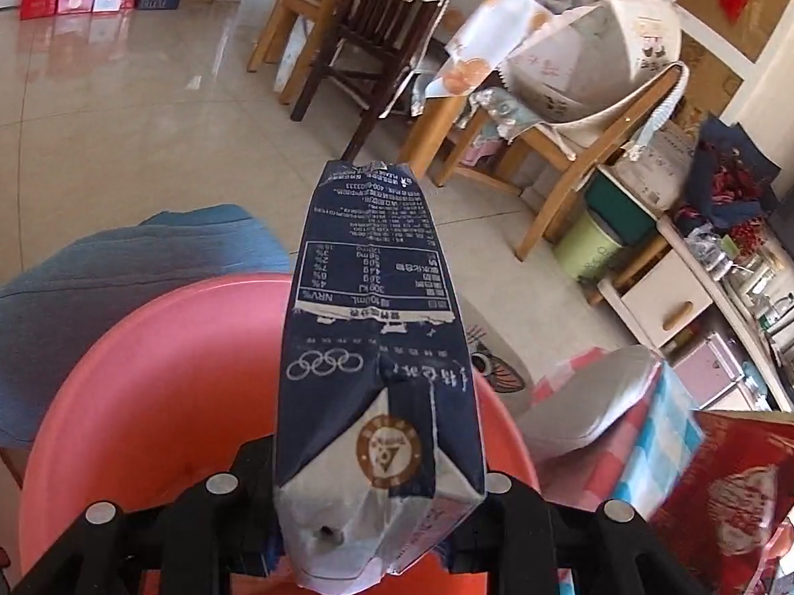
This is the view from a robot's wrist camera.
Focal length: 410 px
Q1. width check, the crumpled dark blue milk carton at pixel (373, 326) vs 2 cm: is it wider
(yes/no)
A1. yes

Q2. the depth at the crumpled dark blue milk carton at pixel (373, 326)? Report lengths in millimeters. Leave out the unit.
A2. 85

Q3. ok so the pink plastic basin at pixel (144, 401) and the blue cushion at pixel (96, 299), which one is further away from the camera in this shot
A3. blue cushion

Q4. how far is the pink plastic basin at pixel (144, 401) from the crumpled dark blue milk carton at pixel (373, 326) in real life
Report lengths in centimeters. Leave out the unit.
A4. 12.5

